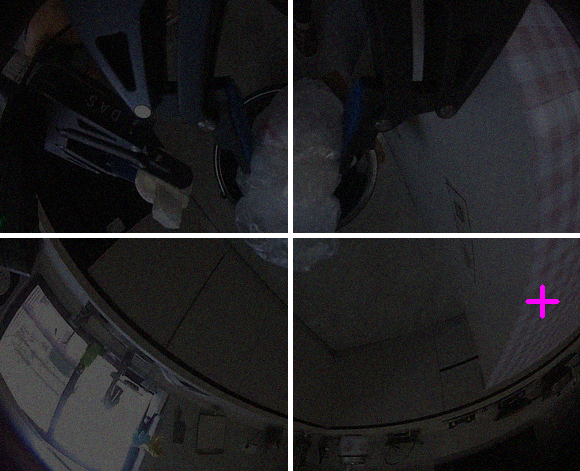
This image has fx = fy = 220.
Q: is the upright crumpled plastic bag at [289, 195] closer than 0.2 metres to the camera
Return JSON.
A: {"value": true}
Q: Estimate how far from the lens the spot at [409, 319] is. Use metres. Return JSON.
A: {"value_m": 1.384}
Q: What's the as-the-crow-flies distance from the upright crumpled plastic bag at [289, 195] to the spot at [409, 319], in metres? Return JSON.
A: {"value_m": 1.696}
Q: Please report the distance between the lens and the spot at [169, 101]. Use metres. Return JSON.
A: {"value_m": 0.062}
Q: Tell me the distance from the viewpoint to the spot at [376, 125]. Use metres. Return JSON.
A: {"value_m": 0.073}
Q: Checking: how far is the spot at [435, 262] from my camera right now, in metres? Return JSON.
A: {"value_m": 1.098}
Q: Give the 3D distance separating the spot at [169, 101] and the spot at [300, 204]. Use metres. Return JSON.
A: {"value_m": 0.070}
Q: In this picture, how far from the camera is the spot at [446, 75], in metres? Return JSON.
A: {"value_m": 0.044}
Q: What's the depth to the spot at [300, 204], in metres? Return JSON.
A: {"value_m": 0.098}
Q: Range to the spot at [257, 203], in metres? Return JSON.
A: {"value_m": 0.104}
